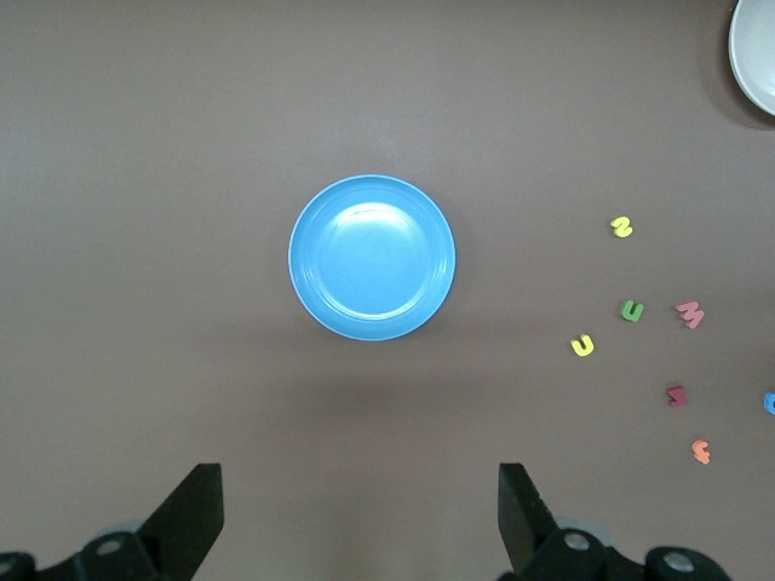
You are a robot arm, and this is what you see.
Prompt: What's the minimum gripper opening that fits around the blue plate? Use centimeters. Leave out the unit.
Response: 19.7

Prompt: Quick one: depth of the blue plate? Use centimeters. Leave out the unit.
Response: 57.3

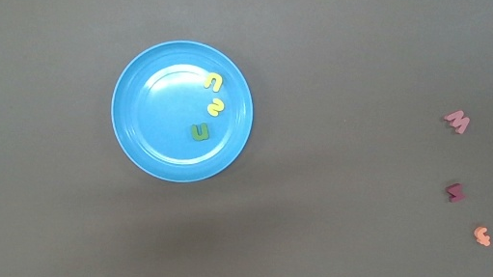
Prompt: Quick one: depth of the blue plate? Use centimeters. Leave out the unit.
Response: 53.9

